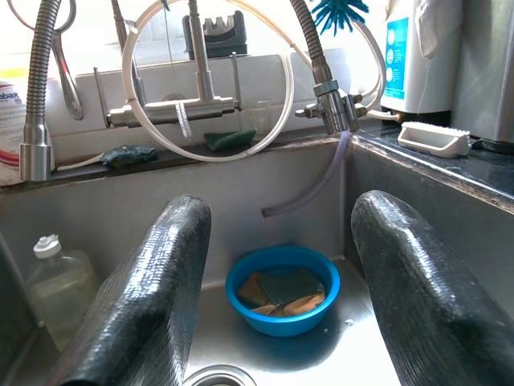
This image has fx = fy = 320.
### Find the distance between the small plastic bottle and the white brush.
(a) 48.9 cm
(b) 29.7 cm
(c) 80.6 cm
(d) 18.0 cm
a

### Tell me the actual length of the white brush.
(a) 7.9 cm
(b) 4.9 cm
a

